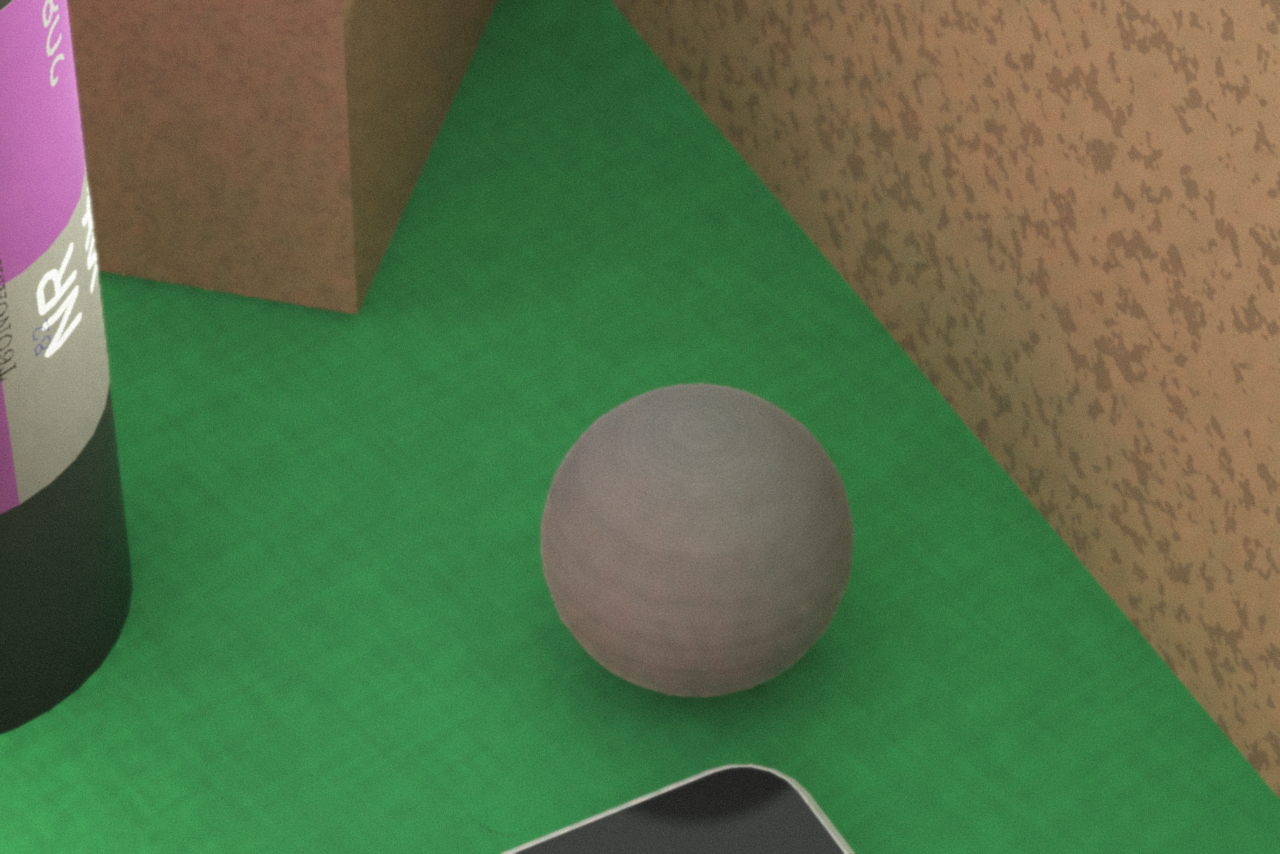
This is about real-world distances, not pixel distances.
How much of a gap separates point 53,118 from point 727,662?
0.11 metres

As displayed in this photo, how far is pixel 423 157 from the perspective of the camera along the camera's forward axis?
576 mm

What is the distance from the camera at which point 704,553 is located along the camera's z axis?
46.5cm

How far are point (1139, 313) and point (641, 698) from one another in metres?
0.09

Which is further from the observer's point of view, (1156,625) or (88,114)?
(88,114)

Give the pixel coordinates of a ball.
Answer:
[697, 540]

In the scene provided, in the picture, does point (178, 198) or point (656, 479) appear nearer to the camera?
point (656, 479)

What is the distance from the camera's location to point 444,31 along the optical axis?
0.58 metres

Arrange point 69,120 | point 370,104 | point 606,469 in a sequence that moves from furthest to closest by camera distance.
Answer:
point 370,104 > point 606,469 > point 69,120

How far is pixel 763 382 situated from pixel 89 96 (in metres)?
0.11

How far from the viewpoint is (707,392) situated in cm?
48.0

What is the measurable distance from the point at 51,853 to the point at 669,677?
0.09 meters

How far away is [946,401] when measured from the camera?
0.54 m

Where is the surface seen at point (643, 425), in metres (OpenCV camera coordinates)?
(0.000, 0.000, 0.474)

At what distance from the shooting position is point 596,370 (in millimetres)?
543

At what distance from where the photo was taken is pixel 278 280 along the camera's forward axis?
55.0cm

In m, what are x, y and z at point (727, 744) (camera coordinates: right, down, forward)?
(0.012, 0.044, 0.488)

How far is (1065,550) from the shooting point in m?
0.52
